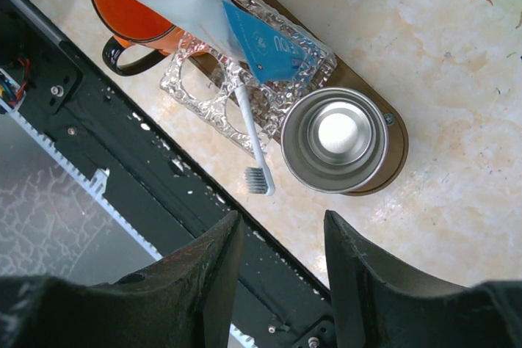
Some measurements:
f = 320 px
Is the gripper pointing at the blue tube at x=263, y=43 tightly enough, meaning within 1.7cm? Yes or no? No.
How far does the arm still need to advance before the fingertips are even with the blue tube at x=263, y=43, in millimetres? 94
